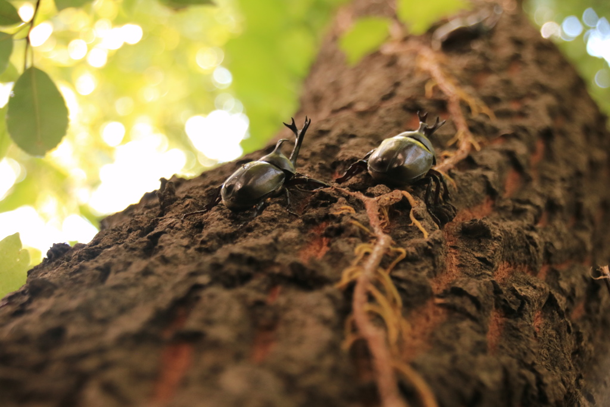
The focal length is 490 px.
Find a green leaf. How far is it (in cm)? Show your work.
Position in the image: (36, 112)
Edges: (33, 67), (39, 155)
Apparent size = √((39 − 33)² + (155 − 67)²) = 88 px
Physical size ≈ 4.5 cm
Depth = focal length × physical size ÷ apparent size = 490 × 4.5 ÷ 88 = 25.1 cm
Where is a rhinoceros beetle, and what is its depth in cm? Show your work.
Position in the image: (263, 179)
Edges: (182, 218), (310, 121)
Apparent size = √((310 − 182)² + (218 − 121)²) = 161 px
Physical size ≈ 7.6 cm
Depth = focal length × physical size ÷ apparent size = 490 × 7.6 ÷ 161 = 23.1 cm
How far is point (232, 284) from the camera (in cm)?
17.5
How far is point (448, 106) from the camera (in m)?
0.321
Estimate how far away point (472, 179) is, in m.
0.265
